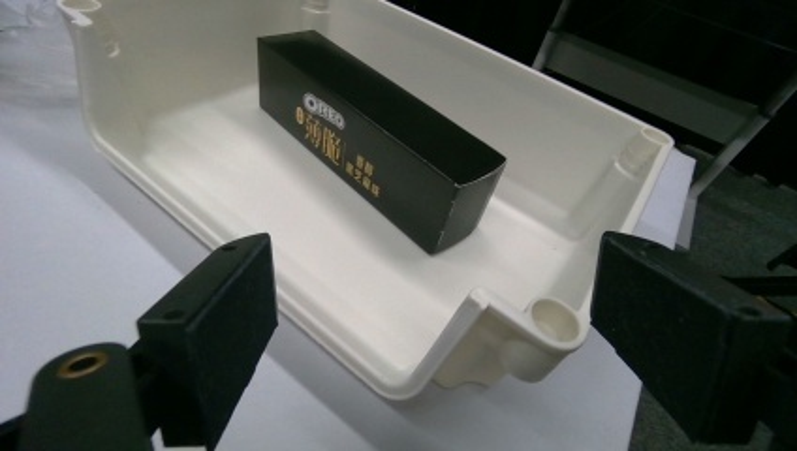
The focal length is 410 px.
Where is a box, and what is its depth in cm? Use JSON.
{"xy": [376, 141], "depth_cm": 23.5}
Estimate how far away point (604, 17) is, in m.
1.69
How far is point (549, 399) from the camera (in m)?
0.20
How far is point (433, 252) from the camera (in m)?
0.24
